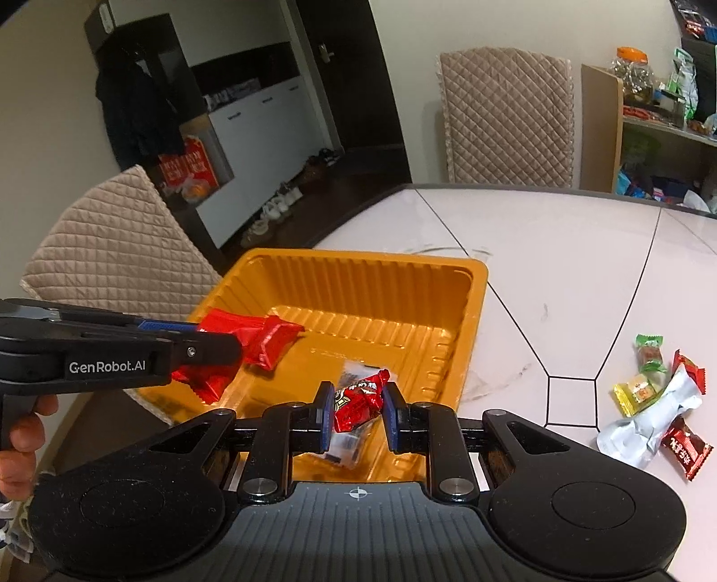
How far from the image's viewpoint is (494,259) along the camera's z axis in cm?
36.9

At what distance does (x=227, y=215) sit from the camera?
2.043 metres

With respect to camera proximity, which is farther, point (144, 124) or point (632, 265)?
point (144, 124)

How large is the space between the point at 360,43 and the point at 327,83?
1.720 feet

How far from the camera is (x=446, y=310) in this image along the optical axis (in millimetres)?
300

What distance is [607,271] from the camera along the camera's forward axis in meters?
0.309

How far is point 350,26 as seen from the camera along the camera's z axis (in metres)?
2.073

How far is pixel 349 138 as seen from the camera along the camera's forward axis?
2.915m

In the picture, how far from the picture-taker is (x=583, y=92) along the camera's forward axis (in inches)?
31.39

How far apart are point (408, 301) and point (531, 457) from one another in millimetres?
256

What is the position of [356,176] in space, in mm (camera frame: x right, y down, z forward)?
(-17, -1049, 2491)

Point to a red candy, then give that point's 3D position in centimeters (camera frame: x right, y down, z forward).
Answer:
(358,397), at (0.0, 3.8, 14.0)

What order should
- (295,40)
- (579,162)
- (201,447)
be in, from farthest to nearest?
(295,40), (579,162), (201,447)

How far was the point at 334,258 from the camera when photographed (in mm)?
329

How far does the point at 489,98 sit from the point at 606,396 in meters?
0.969

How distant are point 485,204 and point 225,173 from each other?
1.989 meters

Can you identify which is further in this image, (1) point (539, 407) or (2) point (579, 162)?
(2) point (579, 162)

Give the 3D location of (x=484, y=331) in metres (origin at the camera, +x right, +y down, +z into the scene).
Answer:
(0.120, 0.021, 0.304)
